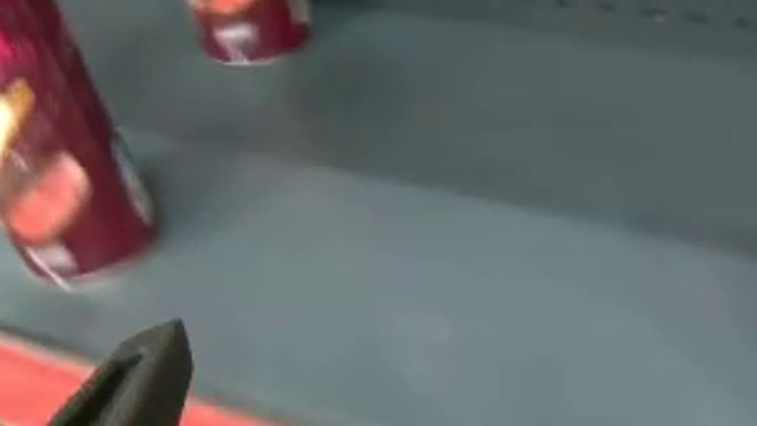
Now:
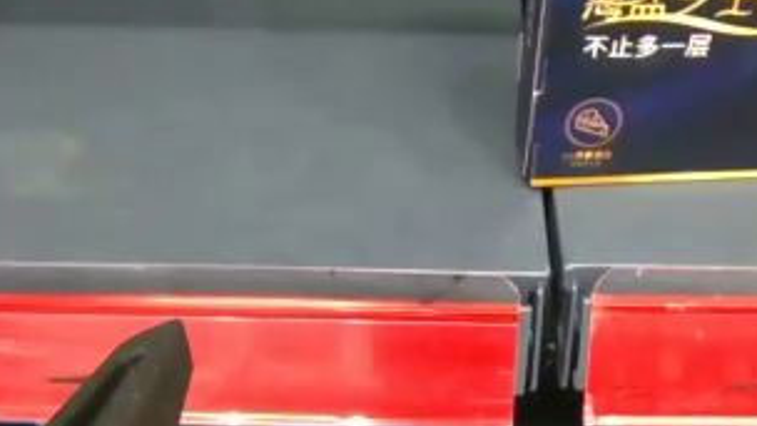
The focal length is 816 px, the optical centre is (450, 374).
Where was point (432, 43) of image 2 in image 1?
out of view
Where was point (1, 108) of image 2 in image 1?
[386, 277]
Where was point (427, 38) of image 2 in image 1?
out of view
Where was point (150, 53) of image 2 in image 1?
[511, 238]
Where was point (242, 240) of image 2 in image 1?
out of view
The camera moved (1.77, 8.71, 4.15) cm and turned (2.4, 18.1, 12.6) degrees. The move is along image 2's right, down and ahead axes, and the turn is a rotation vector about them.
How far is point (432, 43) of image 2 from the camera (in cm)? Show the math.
Match in image 1: out of view, so can't triangulate
Estimated depth: about 32.0 cm
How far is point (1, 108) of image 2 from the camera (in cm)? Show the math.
Match in image 1: (386, 277)
Lens distortion: small
Without the rotation = (386, 277) rotated by (-2.4, -18.1, -12.6) degrees = (95, 352)
Parallax in y = 352 - 108 = 244 px
Pixels from centre = 352 - 374 = -22 px
Depth = (focal length * move down - pixels from centre * move ahead) / parallax = (816 * 8.71 - (-22) * 4.15) / 244 = (7107.36 - (-91.3)) / 244 = 7198.66 / 244 = 29.5 cm
